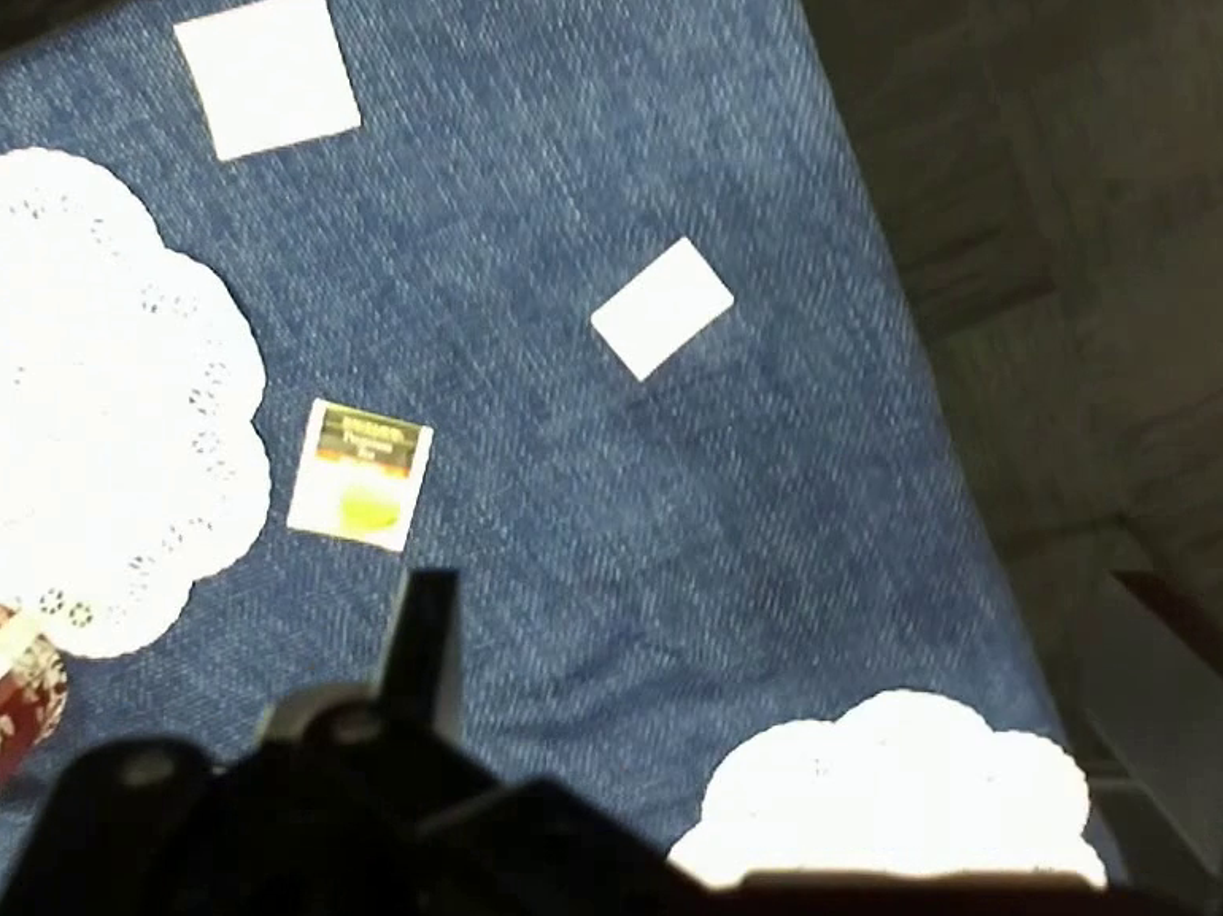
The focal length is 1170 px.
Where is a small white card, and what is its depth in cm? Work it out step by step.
Position in the image: (264, 56)
Edges: (199, 96), (340, 53)
Size in the image = √((340 - 199)² + (96 - 53)²) = 147 px
True size ≈ 6.4 cm
Depth = focal length × true size / size in the image = 1170 × 6.4 / 147 = 50.9 cm
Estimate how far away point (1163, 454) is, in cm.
137.6
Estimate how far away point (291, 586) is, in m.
0.570
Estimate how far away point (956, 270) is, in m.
1.301
